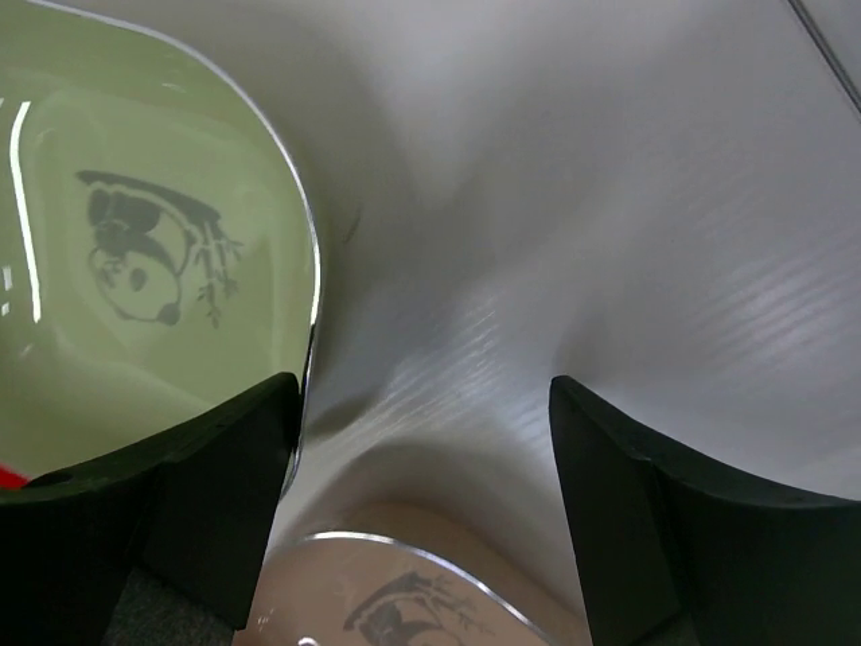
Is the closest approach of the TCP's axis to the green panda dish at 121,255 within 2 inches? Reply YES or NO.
NO.
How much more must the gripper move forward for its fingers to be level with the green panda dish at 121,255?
Approximately 4.8 centimeters.
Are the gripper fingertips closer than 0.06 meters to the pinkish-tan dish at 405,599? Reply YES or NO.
NO.
